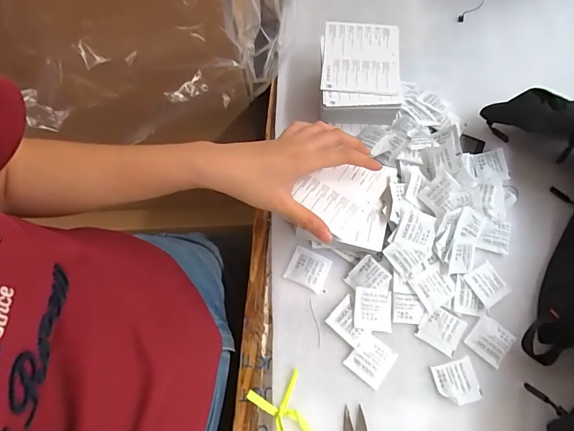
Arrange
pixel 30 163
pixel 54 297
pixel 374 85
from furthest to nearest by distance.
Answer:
pixel 374 85
pixel 30 163
pixel 54 297

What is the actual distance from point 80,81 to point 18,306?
324 mm

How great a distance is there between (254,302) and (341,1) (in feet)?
2.98

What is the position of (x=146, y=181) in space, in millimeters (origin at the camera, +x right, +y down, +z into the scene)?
(-129, -32, 355)

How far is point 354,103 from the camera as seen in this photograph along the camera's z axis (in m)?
0.44

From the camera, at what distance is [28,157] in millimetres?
351

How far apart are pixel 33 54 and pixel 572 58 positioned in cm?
78.6

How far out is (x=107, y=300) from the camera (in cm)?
29.6

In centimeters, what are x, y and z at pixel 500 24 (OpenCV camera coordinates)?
(34.4, -30.8, 58.6)

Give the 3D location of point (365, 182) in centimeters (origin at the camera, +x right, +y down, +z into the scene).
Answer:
(8.6, -3.5, 40.3)

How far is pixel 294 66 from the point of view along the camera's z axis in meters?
0.54

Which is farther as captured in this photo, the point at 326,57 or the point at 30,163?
the point at 326,57

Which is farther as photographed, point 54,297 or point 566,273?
point 566,273

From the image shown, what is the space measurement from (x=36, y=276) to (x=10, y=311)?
0.03 meters

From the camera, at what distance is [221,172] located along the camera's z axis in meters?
0.35

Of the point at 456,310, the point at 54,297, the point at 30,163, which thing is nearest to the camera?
the point at 54,297

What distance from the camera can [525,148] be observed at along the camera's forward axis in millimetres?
472

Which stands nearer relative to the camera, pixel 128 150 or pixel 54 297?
pixel 54 297

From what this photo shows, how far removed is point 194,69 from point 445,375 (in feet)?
1.41

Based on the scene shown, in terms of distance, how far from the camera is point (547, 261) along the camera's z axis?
1.368ft

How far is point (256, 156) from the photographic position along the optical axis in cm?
35.7

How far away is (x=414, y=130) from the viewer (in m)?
0.44

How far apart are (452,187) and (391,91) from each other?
0.14 m
